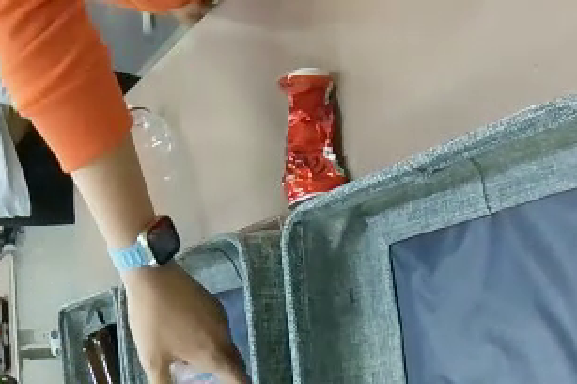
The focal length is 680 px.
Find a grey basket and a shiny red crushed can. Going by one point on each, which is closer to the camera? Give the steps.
Grey basket: at (555, 147), depth ≈ 38.9 cm
Shiny red crushed can: at (312, 164), depth ≈ 59.2 cm
Comparison: 38.9 < 59.2
Closer to the camera: grey basket
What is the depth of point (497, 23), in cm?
45.3
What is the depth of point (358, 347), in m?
0.542
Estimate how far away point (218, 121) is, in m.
0.805
